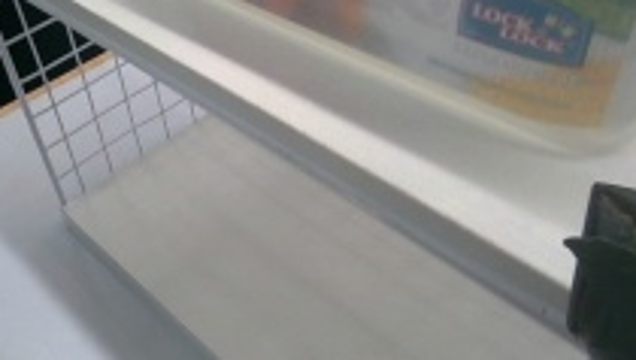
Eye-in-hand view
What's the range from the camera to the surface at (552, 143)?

Approximately 17.1 centimeters.

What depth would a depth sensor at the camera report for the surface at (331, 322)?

Depth: 35.5 centimeters.

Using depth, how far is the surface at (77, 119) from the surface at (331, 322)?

approx 27.6 centimeters

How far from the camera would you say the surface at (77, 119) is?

Its depth is about 50.2 centimeters.

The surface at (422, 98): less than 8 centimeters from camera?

No

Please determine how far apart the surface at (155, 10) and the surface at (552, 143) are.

They're about 13.9 centimeters apart.

